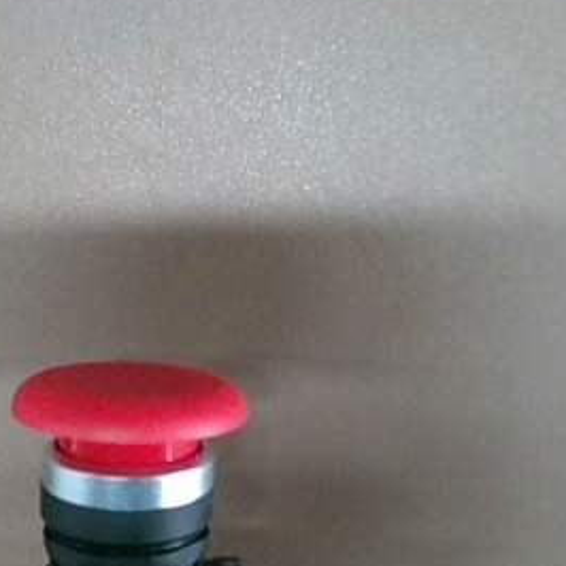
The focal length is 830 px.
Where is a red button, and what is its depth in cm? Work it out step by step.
Pixel: (120, 418)
Edges: (15, 418), (245, 418)
Size in the image = 245 − 15 = 230 px
Real size ≈ 3.8 cm
Depth = focal length × real size / size in the image = 830 × 3.8 / 230 = 13.7 cm
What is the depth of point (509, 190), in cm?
15.9
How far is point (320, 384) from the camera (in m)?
0.171
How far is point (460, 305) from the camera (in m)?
0.164
